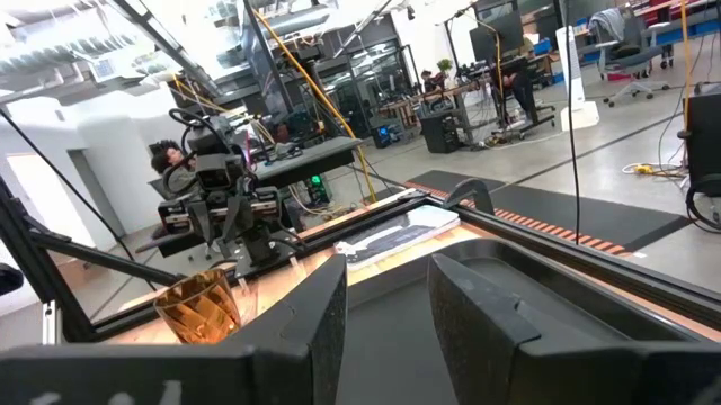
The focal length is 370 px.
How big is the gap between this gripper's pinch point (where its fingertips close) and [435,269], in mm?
16

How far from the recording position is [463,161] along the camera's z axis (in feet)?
14.271

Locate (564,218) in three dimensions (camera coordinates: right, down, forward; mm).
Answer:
(1320, 89, 2305)

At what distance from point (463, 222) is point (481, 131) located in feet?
15.160

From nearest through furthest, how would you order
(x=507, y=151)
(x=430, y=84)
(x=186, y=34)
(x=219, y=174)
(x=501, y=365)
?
(x=501, y=365) → (x=219, y=174) → (x=507, y=151) → (x=186, y=34) → (x=430, y=84)

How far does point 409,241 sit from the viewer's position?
640 millimetres

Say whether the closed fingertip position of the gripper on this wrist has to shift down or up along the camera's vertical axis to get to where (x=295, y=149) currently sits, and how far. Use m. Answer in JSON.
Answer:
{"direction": "up", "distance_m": 0.251}

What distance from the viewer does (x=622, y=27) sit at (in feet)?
14.477

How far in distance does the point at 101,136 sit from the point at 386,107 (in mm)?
4064

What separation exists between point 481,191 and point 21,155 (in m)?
5.261

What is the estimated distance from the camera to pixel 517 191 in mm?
2962

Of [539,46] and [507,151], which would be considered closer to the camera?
[507,151]

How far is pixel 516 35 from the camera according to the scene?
4354 millimetres

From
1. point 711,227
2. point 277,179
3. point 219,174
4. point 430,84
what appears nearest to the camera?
point 219,174

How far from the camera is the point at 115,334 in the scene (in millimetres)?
689

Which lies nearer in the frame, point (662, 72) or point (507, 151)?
point (507, 151)

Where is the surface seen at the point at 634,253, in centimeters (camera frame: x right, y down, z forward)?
(135.9, 24.0, 176.8)

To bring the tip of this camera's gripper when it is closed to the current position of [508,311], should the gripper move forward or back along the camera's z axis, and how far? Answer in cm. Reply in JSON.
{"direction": "back", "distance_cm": 4.0}

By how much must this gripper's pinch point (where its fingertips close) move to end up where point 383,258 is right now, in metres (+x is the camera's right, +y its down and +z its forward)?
(0.034, 0.073, 0.517)

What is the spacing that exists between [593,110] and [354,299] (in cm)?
445.8

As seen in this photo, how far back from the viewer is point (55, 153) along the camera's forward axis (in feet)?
15.327

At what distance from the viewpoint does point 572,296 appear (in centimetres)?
38.2

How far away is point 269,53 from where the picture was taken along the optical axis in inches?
42.16

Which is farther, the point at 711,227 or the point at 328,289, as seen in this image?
the point at 711,227

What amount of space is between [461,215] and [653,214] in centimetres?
201.0

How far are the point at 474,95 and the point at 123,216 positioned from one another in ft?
17.600

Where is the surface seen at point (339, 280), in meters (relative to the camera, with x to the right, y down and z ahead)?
(-0.004, 0.018, 0.088)
